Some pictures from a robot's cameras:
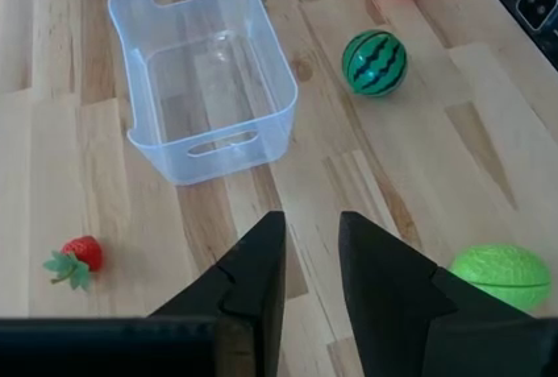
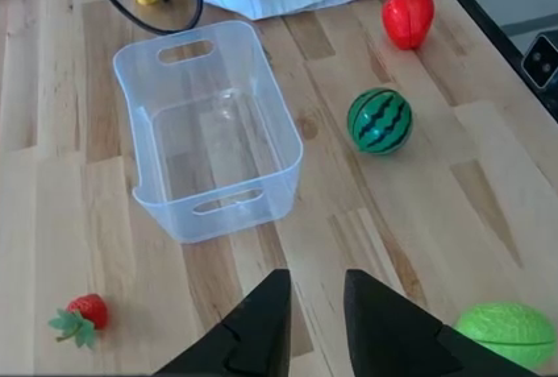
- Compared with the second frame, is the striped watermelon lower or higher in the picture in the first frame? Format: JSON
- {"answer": "higher"}
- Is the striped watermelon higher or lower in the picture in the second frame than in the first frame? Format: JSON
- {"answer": "lower"}
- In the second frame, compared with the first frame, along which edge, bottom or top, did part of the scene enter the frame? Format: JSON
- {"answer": "top"}
